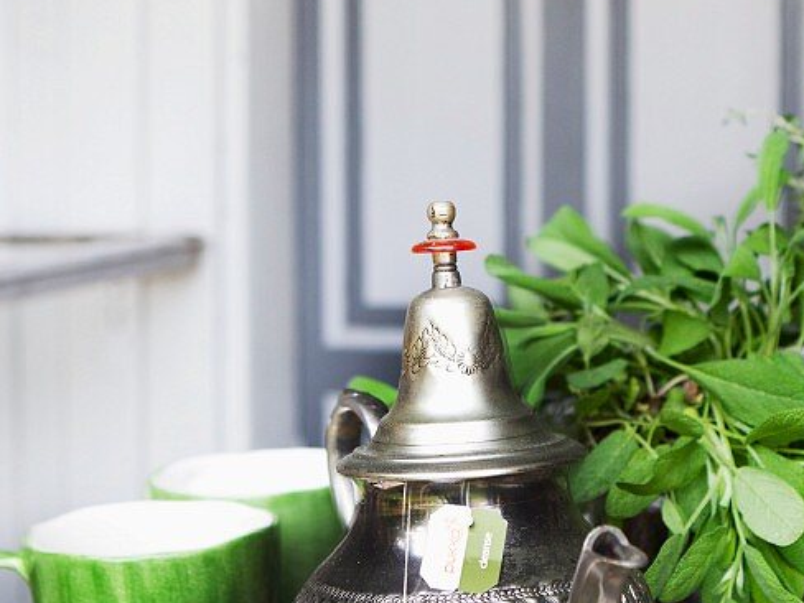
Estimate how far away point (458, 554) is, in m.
0.766
